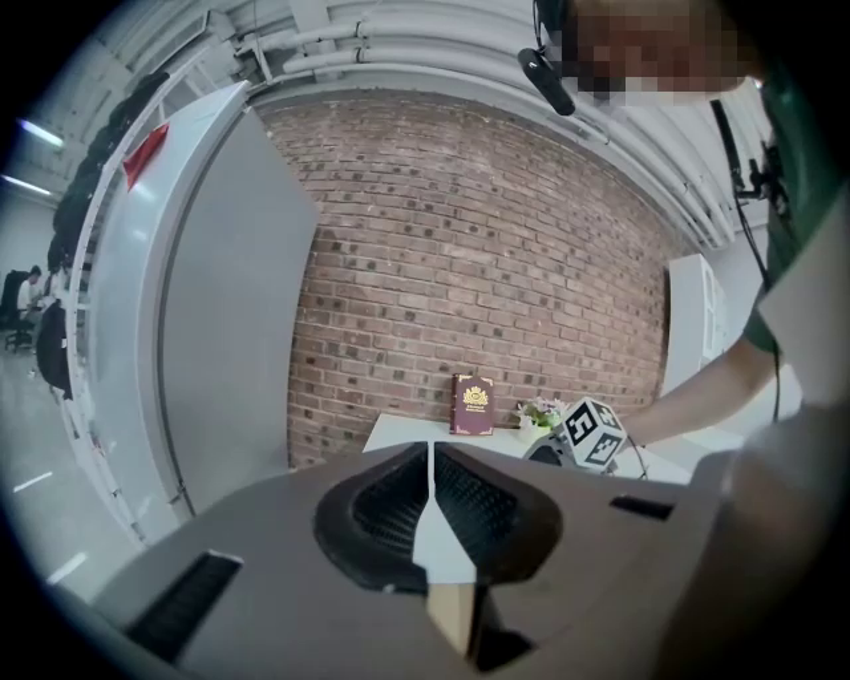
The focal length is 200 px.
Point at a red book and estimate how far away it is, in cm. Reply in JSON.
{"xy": [473, 395], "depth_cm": 71.9}
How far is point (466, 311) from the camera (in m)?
0.782
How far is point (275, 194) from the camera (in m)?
0.393
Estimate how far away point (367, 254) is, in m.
0.747
